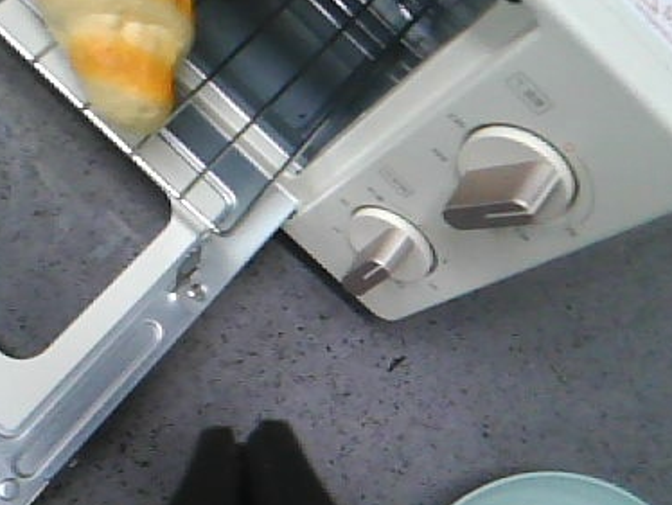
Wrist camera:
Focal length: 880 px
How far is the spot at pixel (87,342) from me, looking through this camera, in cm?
The camera is 31.9 cm from the spot at pixel (87,342).
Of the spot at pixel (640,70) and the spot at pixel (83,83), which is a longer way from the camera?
The spot at pixel (83,83) is more distant.
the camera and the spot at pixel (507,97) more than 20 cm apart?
yep
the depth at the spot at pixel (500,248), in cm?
Estimated at 30.0 cm.
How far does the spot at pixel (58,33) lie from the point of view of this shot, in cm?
I'd estimate 28.9 cm.
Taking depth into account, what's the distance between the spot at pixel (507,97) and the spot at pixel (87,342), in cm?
Somewhere around 17.3 cm.
